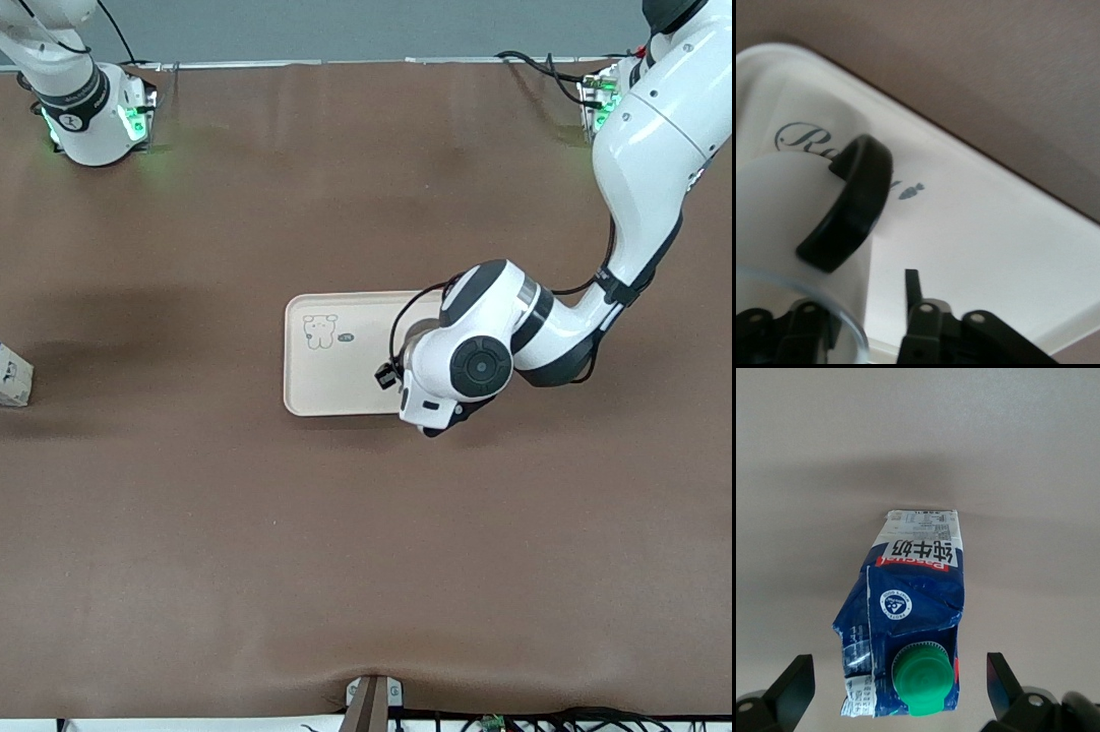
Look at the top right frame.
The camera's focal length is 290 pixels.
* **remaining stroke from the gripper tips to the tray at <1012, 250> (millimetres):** 37
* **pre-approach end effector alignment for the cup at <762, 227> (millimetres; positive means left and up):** +35, +53
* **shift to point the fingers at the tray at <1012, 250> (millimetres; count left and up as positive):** -92, +14
